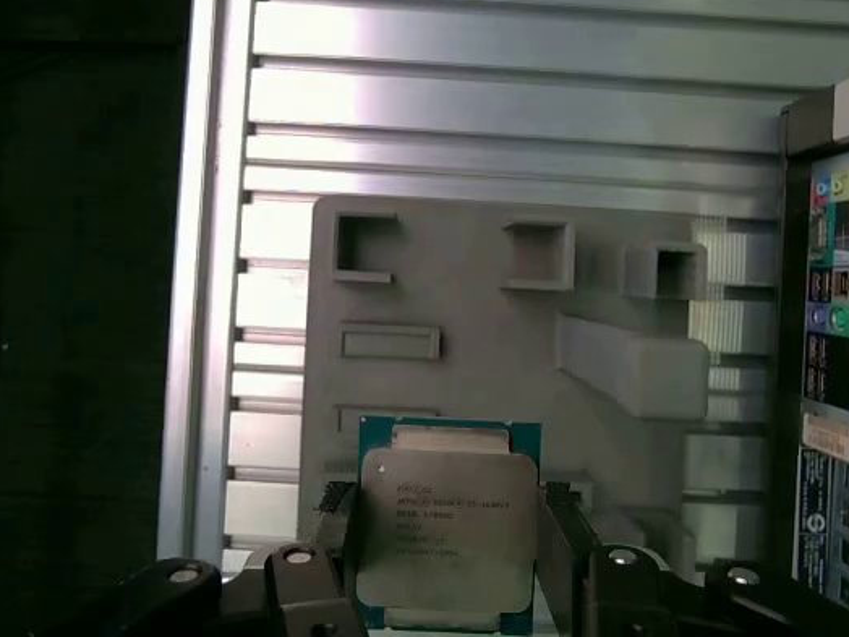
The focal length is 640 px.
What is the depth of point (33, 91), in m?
1.203
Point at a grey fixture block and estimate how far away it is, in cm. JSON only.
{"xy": [653, 373], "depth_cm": 22.6}
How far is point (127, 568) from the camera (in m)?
1.181
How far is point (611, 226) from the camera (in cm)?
36.9
